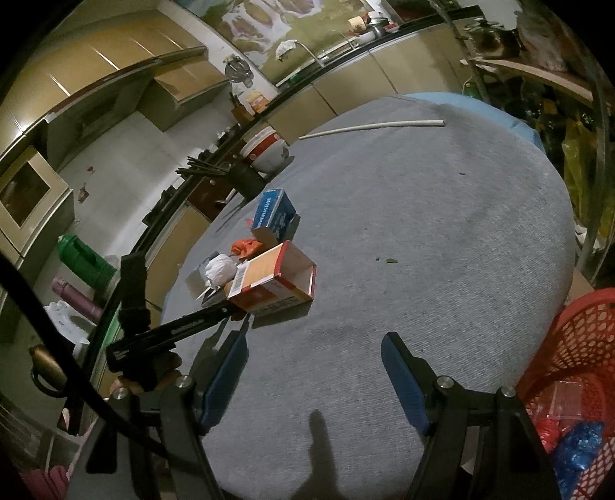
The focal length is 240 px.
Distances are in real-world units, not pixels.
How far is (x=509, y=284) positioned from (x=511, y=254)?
2.4cm

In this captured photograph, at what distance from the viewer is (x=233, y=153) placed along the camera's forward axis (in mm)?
1099

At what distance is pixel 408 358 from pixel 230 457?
0.674 ft

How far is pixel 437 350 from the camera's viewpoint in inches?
4.98

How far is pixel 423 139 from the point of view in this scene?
0.267m

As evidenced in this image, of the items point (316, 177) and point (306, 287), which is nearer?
point (306, 287)

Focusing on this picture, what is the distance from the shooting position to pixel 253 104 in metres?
1.703

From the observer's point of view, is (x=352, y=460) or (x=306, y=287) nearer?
(x=352, y=460)

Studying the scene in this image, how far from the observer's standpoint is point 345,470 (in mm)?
112

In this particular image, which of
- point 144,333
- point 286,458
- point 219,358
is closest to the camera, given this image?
point 219,358

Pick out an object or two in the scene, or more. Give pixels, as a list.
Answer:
- red basket [577,346]

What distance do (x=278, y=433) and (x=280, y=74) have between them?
229.3 cm

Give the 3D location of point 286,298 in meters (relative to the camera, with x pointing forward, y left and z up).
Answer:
(0.229, 0.024, -0.028)

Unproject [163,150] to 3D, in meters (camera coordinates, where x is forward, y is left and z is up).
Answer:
(1.307, 1.076, 0.867)

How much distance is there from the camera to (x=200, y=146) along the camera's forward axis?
158.0 cm

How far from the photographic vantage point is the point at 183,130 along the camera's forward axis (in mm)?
1461

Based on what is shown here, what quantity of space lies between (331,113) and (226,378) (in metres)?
1.618

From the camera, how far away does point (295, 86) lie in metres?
1.198
